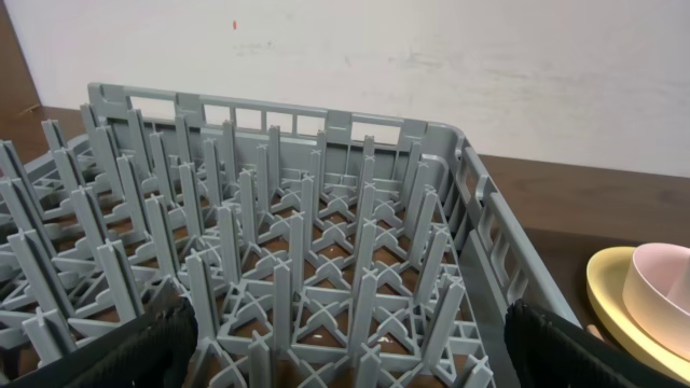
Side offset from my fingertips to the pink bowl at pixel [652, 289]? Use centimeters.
I'd say 25.7 centimeters to the right.
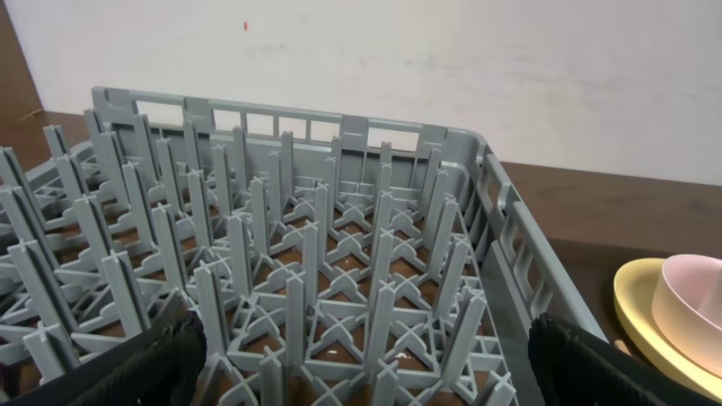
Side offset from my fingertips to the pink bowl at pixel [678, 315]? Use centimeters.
I'd say 26.0 centimeters to the right.
